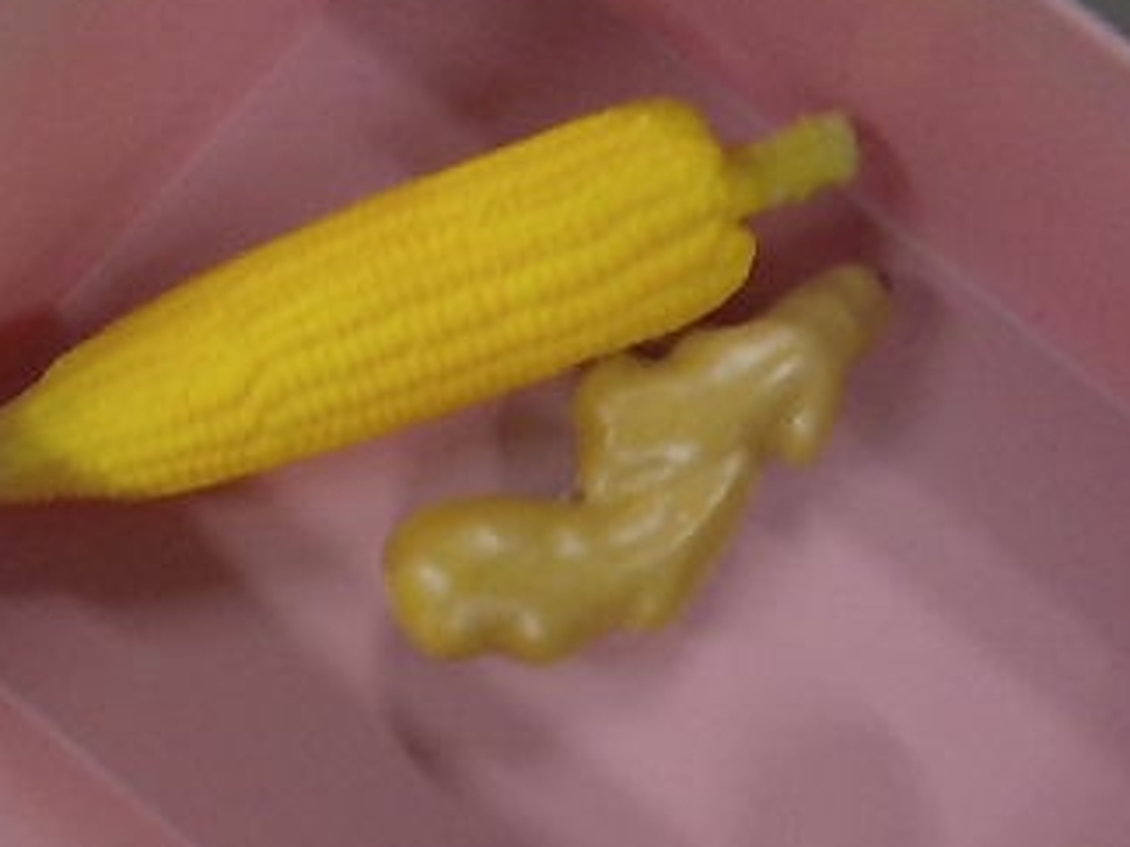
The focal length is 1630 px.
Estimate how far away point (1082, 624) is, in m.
0.38
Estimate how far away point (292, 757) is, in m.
0.37
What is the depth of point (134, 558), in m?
0.38
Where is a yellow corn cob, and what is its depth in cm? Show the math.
Pixel: (585, 239)
Endpoints: (361, 200), (440, 413)
Span in the image = √((440 − 361)² + (413 − 200)²) = 227 px
True span ≈ 4.8 cm
Depth = focal length × true span / span in the image = 1630 × 4.8 / 227 = 34.5 cm
